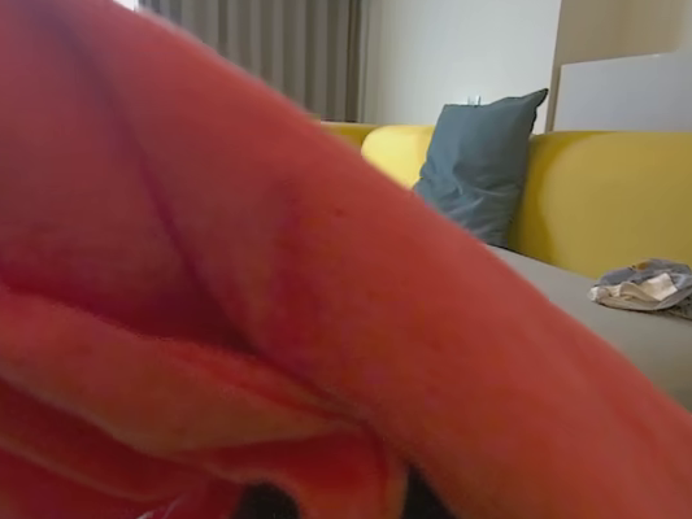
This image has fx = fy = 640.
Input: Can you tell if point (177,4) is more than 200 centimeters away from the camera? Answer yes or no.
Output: yes
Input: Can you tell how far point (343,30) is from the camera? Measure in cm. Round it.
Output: That's 363 centimeters.
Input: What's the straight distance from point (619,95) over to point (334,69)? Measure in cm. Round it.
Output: 225 centimeters
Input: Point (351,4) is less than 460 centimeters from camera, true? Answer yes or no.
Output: yes
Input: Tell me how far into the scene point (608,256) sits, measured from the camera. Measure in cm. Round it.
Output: 132 centimeters or so.
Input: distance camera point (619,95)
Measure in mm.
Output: 1645 millimeters.
